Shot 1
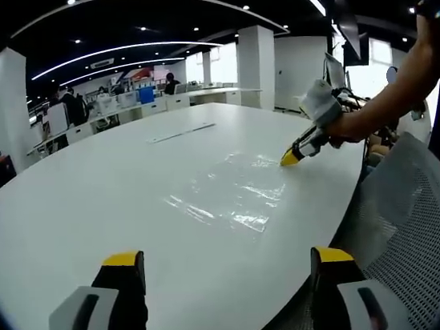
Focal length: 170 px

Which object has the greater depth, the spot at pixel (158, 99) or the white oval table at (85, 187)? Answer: Of the spot at pixel (158, 99) and the white oval table at (85, 187), the one with the larger depth is the spot at pixel (158, 99).
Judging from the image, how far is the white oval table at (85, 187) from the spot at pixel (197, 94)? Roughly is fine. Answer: Measured point to point, the white oval table at (85, 187) and the spot at pixel (197, 94) are 3.0 m apart.
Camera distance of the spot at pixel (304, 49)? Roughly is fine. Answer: Looking through the camera, the spot at pixel (304, 49) is about 3.7 m away.
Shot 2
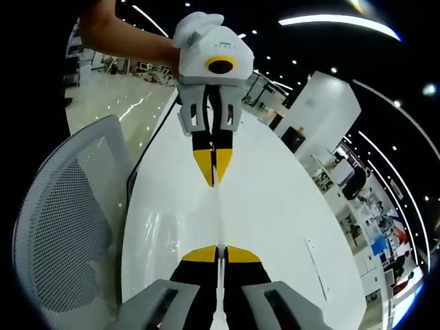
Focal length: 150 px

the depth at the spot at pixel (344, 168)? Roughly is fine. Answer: The spot at pixel (344, 168) has a depth from the camera of 1.9 m.
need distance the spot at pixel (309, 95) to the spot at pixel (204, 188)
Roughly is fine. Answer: Measured point to point, the spot at pixel (309, 95) and the spot at pixel (204, 188) are 3.2 m apart.
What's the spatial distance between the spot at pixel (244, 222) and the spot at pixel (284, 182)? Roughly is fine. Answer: A string stretched from the spot at pixel (244, 222) to the spot at pixel (284, 182) would measure 0.4 m.
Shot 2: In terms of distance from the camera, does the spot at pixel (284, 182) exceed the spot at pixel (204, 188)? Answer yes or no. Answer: yes
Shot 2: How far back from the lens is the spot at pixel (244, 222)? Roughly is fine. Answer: Looking through the camera, the spot at pixel (244, 222) is about 0.4 m away.
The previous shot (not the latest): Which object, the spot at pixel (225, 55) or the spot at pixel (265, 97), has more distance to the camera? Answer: Of the two, the spot at pixel (225, 55) and the spot at pixel (265, 97), the farther is the spot at pixel (225, 55).
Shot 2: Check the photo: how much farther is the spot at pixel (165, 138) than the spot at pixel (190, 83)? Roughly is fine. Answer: Along the optical axis, the spot at pixel (165, 138) is offset behind the spot at pixel (190, 83) by 0.3 m.
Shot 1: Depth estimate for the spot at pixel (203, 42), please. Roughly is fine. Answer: From the lens, the spot at pixel (203, 42) is about 5.4 m away.
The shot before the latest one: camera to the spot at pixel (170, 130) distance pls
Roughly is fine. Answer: The spot at pixel (170, 130) is at a depth of 0.7 m.
